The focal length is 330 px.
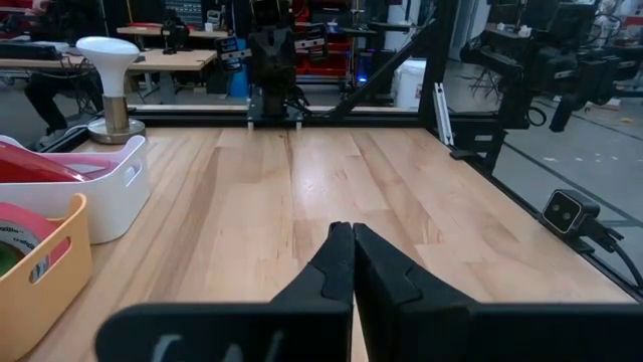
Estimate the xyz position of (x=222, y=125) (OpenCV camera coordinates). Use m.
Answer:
(-0.227, -0.132, 0.726)

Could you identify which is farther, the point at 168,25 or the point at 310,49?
the point at 168,25

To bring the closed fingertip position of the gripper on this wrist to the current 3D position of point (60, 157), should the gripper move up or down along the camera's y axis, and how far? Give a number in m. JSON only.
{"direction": "up", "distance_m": 0.052}

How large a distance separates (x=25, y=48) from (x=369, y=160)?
2092mm

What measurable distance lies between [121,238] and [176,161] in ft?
0.702

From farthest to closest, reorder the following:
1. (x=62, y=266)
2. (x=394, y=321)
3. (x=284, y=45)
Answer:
(x=284, y=45), (x=62, y=266), (x=394, y=321)

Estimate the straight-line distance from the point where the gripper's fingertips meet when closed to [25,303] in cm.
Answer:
25.9

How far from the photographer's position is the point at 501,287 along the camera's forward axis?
330 mm

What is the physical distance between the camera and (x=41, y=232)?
28.3 centimetres

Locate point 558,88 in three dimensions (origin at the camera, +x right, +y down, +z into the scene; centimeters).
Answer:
(48.3, -19.7, 66.5)

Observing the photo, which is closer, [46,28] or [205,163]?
[205,163]

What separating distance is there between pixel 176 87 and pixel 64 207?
2.053 meters

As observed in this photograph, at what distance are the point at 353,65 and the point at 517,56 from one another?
368.0cm

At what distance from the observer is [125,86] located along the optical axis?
24.15 inches

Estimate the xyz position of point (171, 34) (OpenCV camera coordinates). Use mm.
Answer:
(-1074, -1051, 2266)

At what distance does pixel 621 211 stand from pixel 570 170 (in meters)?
0.633

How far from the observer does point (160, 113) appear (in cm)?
73.6

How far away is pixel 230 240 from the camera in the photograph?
37.1 centimetres

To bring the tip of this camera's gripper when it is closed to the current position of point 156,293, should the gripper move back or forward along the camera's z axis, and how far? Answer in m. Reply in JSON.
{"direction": "forward", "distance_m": 0.188}

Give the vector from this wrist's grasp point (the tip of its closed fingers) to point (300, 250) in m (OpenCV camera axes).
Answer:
(-0.036, 0.055, 0.254)

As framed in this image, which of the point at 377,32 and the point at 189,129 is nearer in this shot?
the point at 189,129

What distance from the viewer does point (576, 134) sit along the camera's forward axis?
137.19 inches

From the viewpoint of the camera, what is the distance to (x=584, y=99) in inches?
25.14

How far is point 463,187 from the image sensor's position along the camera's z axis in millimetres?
521

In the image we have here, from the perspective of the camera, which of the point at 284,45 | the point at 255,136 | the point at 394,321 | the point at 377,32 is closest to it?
the point at 394,321

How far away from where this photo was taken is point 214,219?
0.406m

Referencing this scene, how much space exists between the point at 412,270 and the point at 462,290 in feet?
0.961
